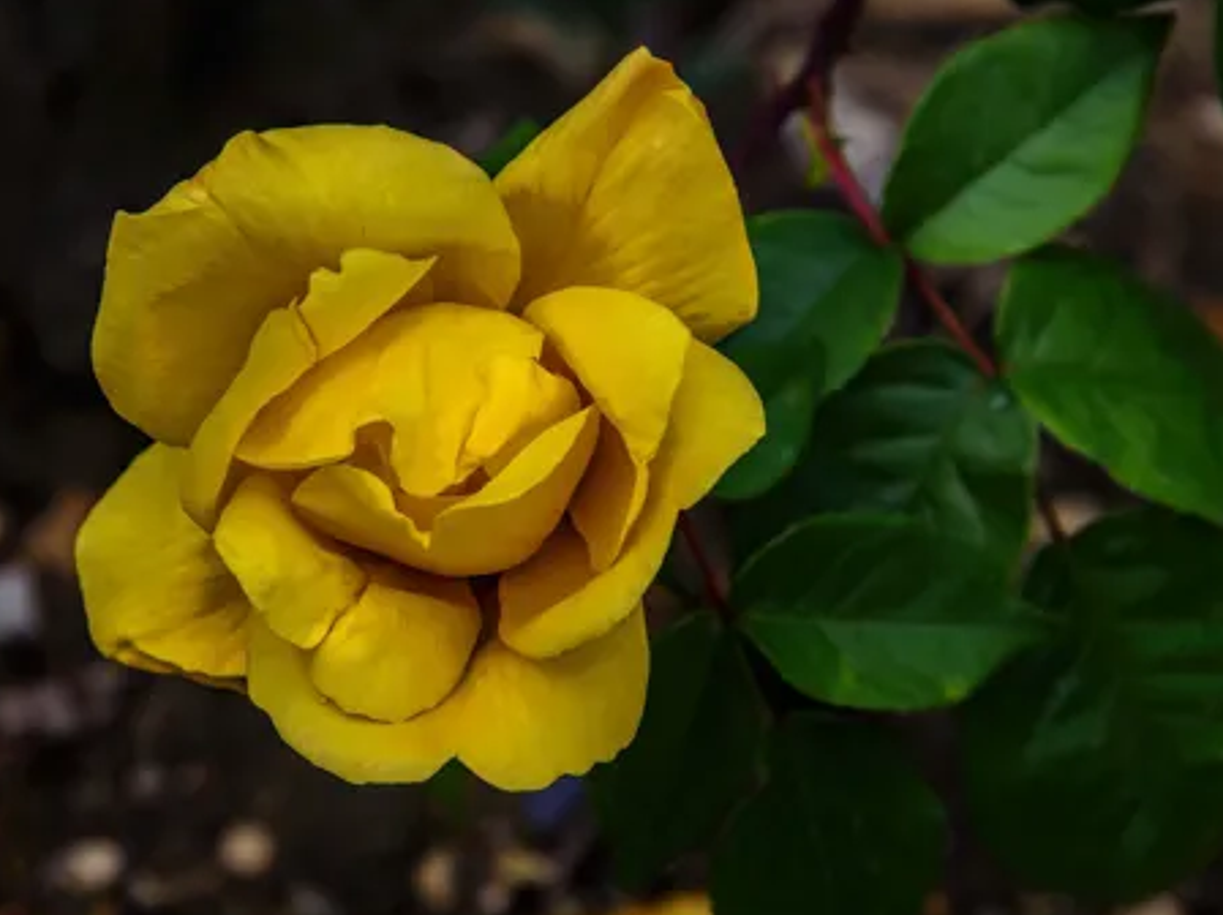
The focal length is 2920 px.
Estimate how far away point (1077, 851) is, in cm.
41.2
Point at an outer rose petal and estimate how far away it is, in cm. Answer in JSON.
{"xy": [273, 251], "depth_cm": 33.7}
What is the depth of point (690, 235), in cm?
33.7
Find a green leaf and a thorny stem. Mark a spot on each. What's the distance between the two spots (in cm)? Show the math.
Green leaf: pixel (1129, 709), depth ≈ 40.6 cm
Thorny stem: pixel (911, 268), depth ≈ 40.7 cm
Difference in the image plane ≈ 6.9 cm
Depth difference = 40.7 − 40.6 = 0.1 cm
Straight-line distance = √(difference in the image plane² + depth difference²) = √(6.9² + 0.1²) = 6.9 cm
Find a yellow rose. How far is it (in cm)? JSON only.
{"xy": [420, 431], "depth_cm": 32.8}
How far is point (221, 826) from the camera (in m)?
0.59
